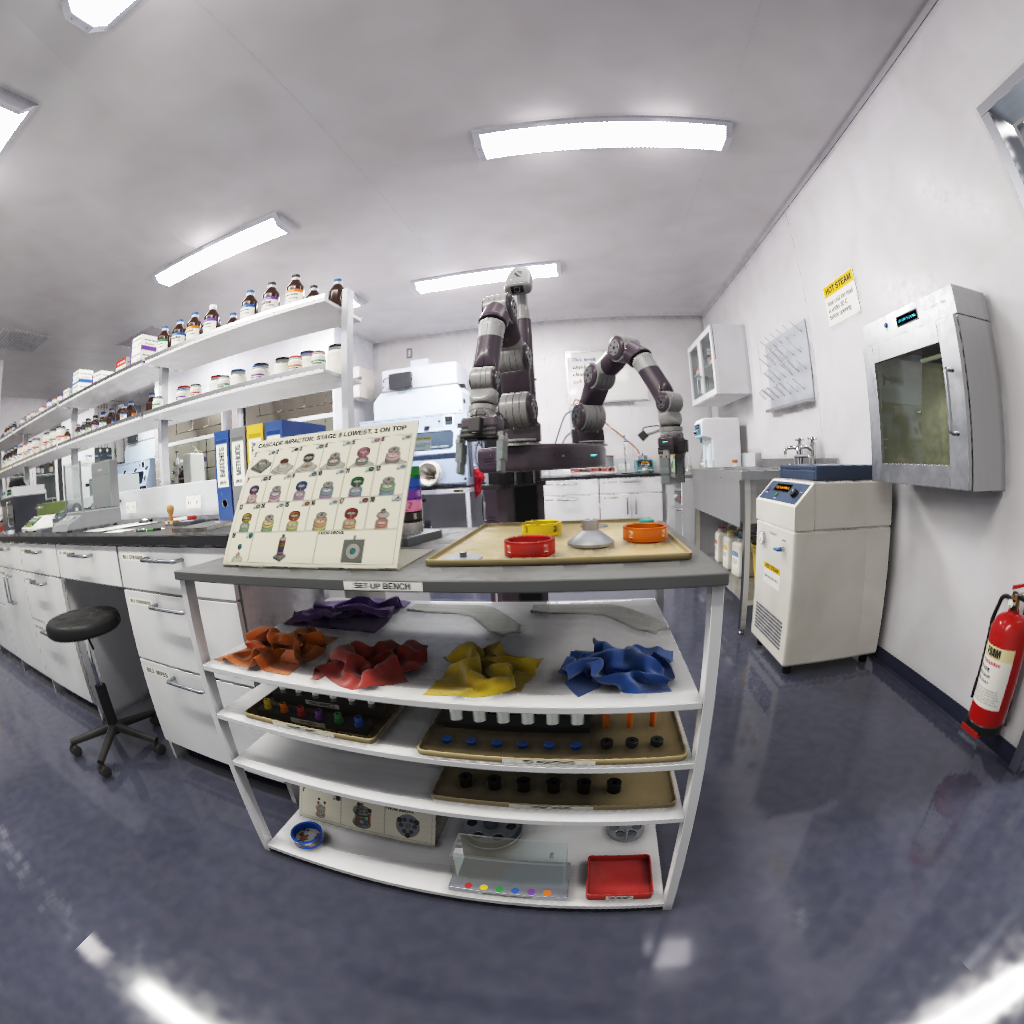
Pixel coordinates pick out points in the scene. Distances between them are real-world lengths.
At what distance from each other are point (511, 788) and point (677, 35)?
95.06 inches

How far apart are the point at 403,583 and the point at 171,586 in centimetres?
90.3

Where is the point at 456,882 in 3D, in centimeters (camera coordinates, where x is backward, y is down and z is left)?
(-78.8, 85.0, 12.7)

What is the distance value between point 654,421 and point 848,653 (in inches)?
137.07

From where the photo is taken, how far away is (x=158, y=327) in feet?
10.280

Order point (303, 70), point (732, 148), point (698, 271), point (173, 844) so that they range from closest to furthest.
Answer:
1. point (173, 844)
2. point (303, 70)
3. point (732, 148)
4. point (698, 271)

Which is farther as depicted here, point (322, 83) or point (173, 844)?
point (322, 83)

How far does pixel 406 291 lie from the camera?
3605 mm

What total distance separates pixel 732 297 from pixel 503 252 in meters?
2.067

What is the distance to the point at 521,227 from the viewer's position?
2623 mm

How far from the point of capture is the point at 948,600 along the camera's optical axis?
3.685 ft

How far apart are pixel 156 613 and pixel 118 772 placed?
0.721 m

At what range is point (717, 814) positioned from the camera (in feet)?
3.178

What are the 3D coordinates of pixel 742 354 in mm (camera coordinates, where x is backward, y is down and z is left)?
(-3253, -1304, -1909)

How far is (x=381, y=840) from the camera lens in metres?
0.935

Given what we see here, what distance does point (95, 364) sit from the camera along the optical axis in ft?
11.429

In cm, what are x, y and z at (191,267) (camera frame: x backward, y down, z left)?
(-224.1, -168.6, 221.0)

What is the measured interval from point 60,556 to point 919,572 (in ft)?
11.616

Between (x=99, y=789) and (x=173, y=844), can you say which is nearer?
(x=173, y=844)

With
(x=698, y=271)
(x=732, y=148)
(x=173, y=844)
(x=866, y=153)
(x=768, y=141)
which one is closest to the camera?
(x=173, y=844)

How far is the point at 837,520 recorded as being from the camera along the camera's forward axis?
5.122ft

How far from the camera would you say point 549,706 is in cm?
67.1

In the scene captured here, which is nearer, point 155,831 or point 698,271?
point 155,831
